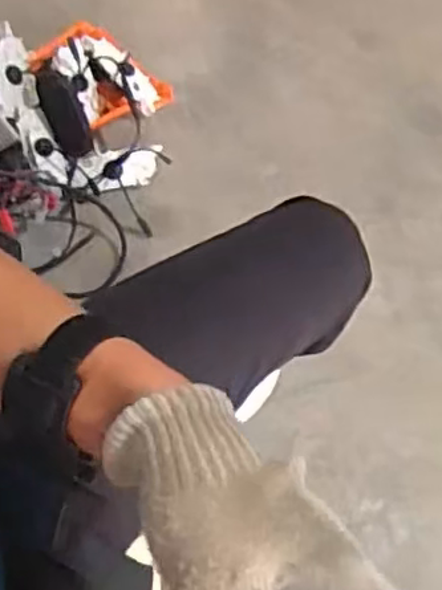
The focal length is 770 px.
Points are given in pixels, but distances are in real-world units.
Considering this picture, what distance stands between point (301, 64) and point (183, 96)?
201 millimetres

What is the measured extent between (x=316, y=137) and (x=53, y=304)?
94.3 centimetres

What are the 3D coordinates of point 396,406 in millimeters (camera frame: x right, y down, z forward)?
(242, 153, 1092)

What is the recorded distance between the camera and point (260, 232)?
65.2 centimetres

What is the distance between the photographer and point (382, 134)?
4.080ft

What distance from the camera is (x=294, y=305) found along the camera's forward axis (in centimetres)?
61.7

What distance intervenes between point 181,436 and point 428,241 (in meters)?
0.952

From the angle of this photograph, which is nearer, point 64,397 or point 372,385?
point 64,397

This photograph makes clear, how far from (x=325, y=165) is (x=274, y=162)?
0.268ft

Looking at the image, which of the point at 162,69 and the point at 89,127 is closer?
the point at 89,127

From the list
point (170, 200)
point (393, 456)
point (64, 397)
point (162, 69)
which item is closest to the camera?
point (64, 397)

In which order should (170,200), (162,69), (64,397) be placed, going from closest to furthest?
(64,397) → (170,200) → (162,69)

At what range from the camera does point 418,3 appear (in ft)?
4.294

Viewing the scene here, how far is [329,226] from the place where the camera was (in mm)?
655

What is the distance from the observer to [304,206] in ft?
2.200

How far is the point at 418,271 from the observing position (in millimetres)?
1173

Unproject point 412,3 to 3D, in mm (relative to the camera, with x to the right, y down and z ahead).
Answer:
(325, -499, 1310)

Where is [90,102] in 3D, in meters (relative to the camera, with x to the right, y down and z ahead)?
(-0.201, -0.298, 1.168)

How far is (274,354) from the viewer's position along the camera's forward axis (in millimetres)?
607

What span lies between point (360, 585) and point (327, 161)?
3.245 feet

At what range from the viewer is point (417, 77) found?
4.171 feet

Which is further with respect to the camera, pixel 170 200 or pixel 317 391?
pixel 170 200

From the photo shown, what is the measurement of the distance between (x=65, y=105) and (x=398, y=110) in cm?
53.3
